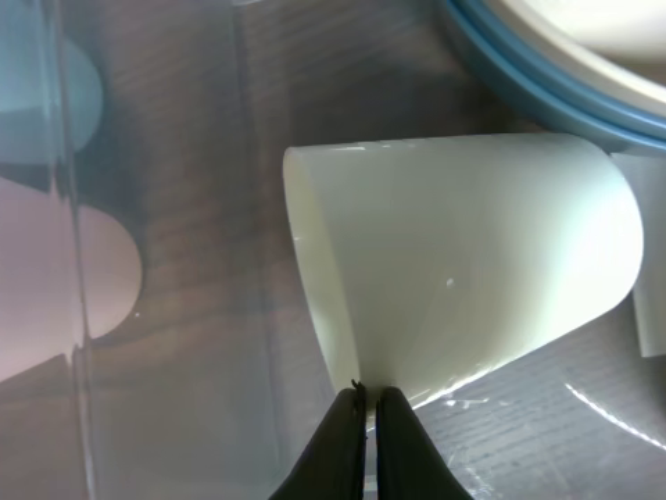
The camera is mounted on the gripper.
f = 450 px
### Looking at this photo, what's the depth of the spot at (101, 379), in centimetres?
approximately 20.4 centimetres

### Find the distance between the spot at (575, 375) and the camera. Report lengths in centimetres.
approximately 16.6 centimetres

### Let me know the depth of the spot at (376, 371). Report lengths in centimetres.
approximately 9.5 centimetres

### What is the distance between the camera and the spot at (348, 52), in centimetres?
approximately 18.5 centimetres

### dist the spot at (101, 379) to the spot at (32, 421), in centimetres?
approximately 4.0 centimetres

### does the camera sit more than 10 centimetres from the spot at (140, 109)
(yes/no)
yes

